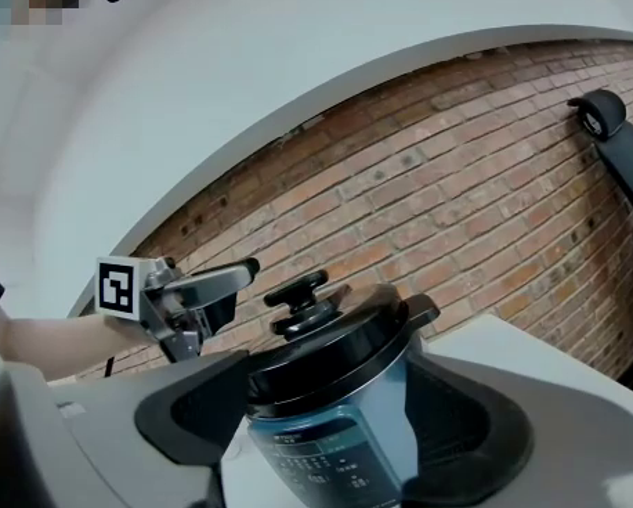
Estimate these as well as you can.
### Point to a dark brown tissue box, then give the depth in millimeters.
I can't answer that: there isn't a dark brown tissue box in the photo.

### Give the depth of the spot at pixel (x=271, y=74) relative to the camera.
443 millimeters

